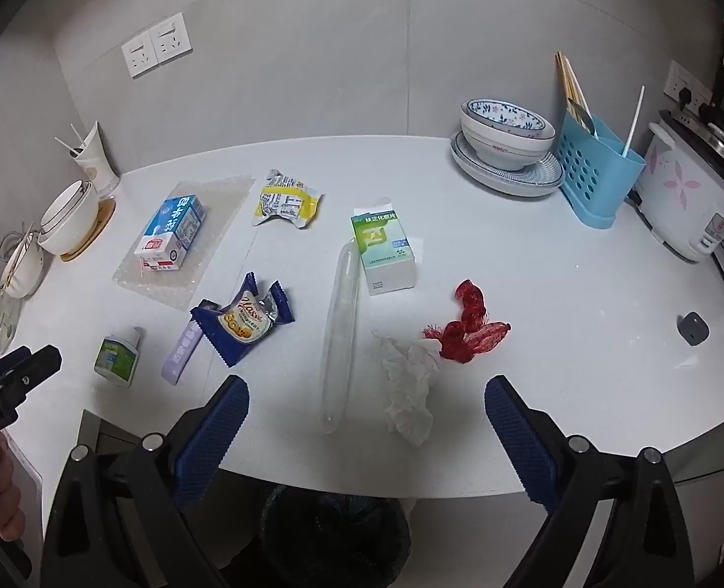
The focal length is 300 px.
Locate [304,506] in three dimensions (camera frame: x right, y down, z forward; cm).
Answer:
(-13.9, 49.8, 57.6)

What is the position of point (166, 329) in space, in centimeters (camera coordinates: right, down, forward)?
(-23.4, 4.2, 30.6)

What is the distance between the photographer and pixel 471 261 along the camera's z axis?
33.1 centimetres

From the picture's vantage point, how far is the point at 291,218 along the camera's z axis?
36.4 centimetres

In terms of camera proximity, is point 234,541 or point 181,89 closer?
point 181,89

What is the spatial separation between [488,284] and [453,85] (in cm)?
35.0

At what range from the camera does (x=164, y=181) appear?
0.502 m

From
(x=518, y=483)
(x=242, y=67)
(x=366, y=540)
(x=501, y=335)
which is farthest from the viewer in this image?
(x=366, y=540)

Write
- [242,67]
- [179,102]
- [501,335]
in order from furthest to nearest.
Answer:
[179,102] > [242,67] > [501,335]

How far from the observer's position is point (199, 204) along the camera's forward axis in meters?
0.384

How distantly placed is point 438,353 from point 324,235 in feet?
0.649

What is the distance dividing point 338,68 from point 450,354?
18.27 inches

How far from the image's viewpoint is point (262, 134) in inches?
20.21

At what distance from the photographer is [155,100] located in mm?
421

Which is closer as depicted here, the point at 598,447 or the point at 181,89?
the point at 598,447

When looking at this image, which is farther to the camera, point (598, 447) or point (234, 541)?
point (234, 541)

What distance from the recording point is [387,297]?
1.021ft

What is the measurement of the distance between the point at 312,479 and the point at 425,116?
550 mm

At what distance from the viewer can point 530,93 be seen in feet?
1.238

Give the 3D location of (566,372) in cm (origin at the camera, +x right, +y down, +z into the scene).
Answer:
(20.5, 7.9, 24.7)

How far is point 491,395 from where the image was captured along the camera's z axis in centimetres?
10.2

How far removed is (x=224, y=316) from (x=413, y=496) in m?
0.230

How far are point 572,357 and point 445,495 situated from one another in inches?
7.45
